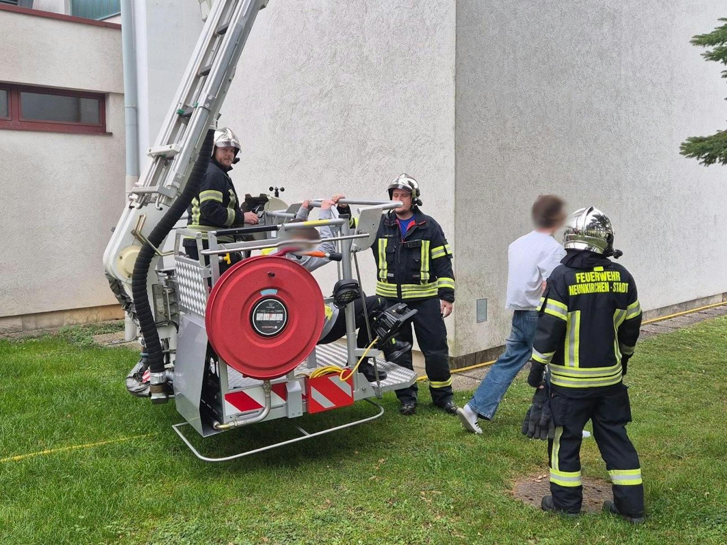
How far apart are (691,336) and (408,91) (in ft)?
16.9

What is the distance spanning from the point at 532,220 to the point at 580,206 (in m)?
3.33

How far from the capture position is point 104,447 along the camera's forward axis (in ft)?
15.3

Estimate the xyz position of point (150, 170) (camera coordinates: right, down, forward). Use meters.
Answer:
(-1.51, -0.73, 4.62)

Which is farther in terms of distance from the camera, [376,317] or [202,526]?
[376,317]

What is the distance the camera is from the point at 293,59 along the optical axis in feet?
26.9

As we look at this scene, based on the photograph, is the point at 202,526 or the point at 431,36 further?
the point at 431,36

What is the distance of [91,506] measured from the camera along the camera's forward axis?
3764 millimetres

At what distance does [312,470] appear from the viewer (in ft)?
14.3

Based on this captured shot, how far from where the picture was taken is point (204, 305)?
413 centimetres

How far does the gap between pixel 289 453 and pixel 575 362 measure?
215cm

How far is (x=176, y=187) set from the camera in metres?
4.34

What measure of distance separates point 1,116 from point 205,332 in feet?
21.6

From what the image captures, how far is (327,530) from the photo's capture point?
357 cm

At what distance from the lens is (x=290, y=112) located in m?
8.30

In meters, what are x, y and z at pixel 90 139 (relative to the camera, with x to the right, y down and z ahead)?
(-3.90, -1.90, 9.31)

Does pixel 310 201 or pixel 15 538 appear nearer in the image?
pixel 15 538

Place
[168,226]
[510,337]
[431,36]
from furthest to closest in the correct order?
1. [431,36]
2. [510,337]
3. [168,226]

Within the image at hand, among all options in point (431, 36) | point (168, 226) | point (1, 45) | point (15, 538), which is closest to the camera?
point (15, 538)

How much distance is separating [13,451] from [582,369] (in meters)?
3.86

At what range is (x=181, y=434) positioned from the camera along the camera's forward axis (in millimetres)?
4633

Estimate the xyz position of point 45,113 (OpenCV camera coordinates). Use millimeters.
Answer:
(-4466, -2231, 9148)

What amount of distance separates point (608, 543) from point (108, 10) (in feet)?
33.7
